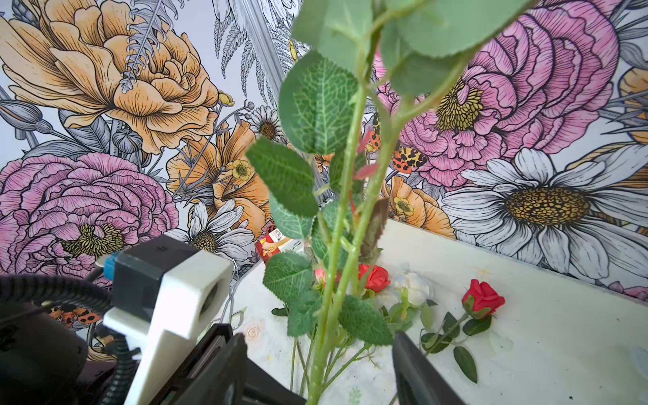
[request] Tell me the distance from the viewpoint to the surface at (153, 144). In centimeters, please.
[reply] 52.3 cm.
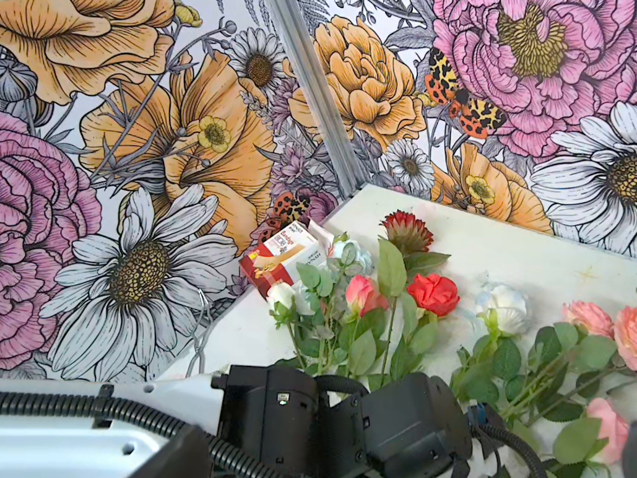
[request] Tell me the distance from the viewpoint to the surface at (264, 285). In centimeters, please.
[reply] 75.9 cm.
